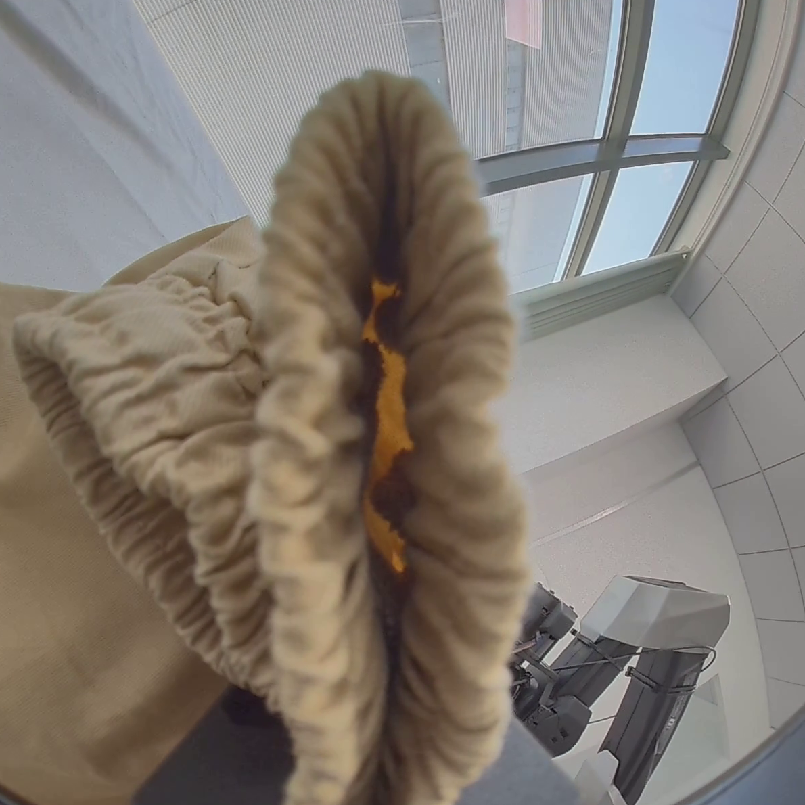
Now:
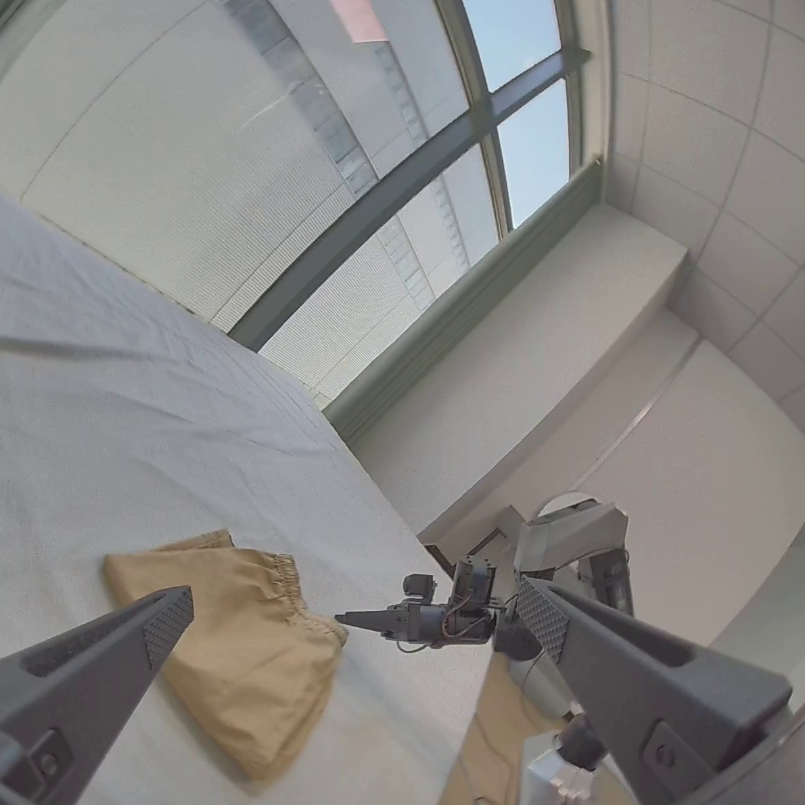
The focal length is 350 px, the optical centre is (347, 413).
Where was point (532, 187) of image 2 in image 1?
[613, 246]
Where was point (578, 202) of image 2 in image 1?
[649, 283]
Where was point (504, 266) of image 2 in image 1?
[554, 307]
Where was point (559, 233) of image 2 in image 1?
[619, 302]
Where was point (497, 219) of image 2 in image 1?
[571, 257]
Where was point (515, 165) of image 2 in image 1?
[612, 217]
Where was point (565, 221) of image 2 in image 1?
[629, 294]
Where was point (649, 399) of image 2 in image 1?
[626, 497]
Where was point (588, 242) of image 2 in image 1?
[640, 324]
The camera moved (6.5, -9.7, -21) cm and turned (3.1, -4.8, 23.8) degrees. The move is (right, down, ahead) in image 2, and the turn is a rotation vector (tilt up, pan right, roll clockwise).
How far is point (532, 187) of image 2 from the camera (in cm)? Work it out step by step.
Same point in image 1: (613, 246)
Lens distortion: too large to triangulate
Depth ≈ 195.0 cm
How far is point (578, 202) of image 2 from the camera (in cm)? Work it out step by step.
Same point in image 1: (649, 283)
Lens distortion: too large to triangulate
Depth ≈ 198.6 cm
